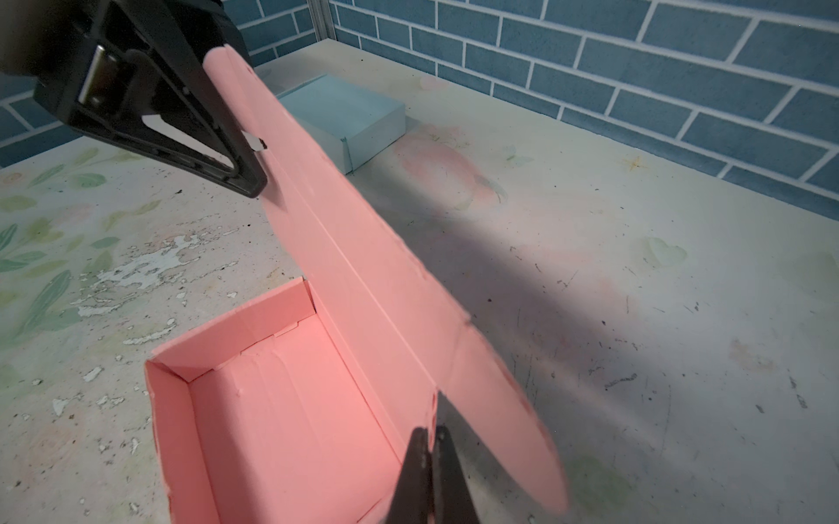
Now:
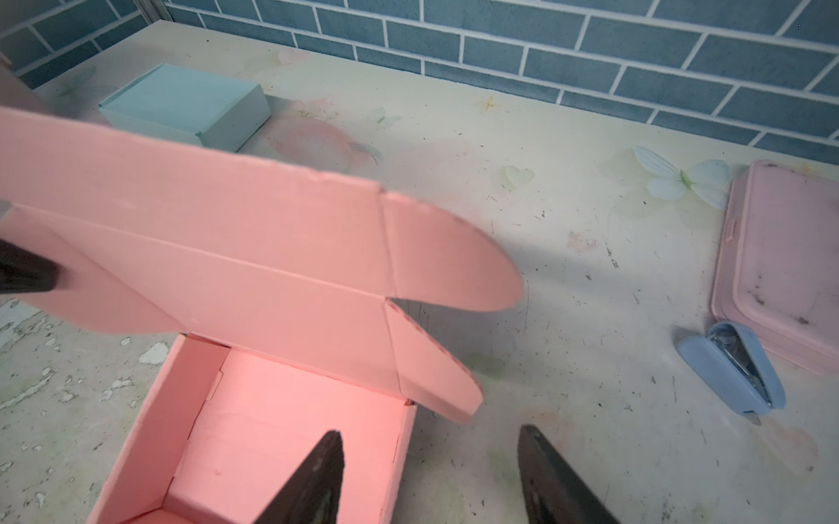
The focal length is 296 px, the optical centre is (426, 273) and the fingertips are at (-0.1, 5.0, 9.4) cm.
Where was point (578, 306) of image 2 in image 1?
[743, 444]
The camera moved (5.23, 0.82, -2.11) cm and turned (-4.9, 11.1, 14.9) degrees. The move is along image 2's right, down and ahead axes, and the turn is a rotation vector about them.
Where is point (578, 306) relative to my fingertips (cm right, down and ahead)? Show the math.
Same point in image 1: (743, 444)
Lens distortion: small
With the camera's turn undone = (743, 444) rotated by (4.9, -11.1, -14.9) degrees = (656, 325)
Disparity in x = 656 − 578 = 78 px
Pixels from centre = 656 − 426 = 230 px
Depth = (focal length × move right − pixels from centre × move ahead) / disparity = (296 × 5.23 − 230 × (-2.11)) / 78 = (1548.08 − (-485.3)) / 78 = 2033.38 / 78 = 26.1 cm
Right of the camera ≈ 13.3 cm
Down from the camera ≈ 2.6 cm
Offset = (right, down, depth) − fingertips = (13.3, 2.6, 26.1) − (-0.1, 5.0, 9.4) = (13.4, -2.4, 16.7) cm
Between the fingers? no
